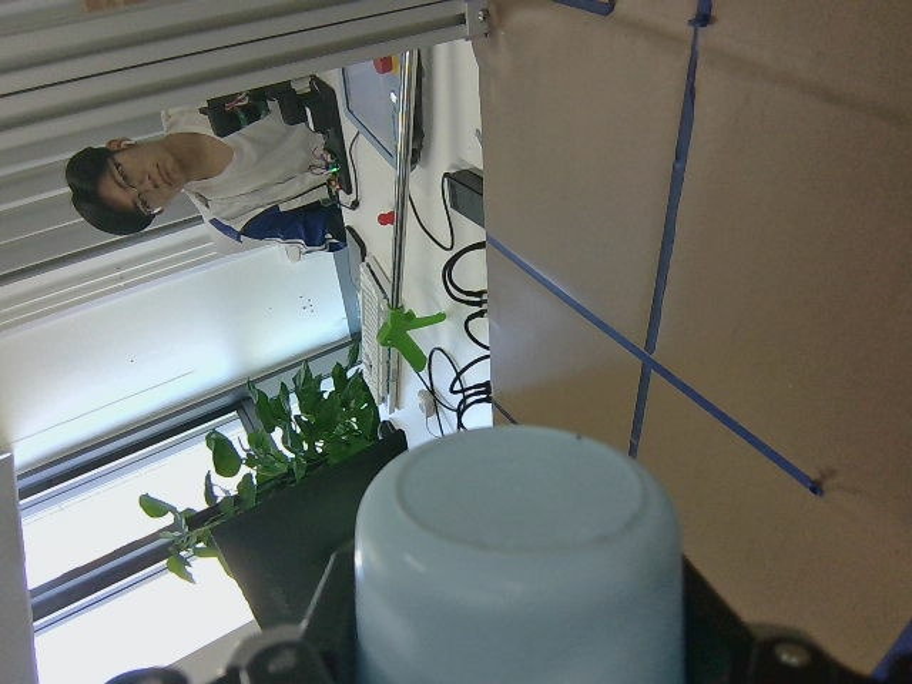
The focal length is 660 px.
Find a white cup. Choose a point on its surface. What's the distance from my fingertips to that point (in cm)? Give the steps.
Where the fingertips would meet: at (507, 580), depth ≈ 16.0 cm
White cup: at (517, 549), depth ≈ 9.9 cm
Forward = object depth − fingertip depth = 9.9 − 16.0 = -6.1 cm
Right of the fingertips ≈ -0.3 cm
Down from the fingertips ≈ -2.7 cm
Total distance = √(forward² + right² + down²) = √((-6.1)² + (-0.3)² + (-2.7)²) = 6.7 cm
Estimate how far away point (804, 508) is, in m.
0.448
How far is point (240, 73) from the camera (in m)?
0.453
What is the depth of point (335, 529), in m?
1.070
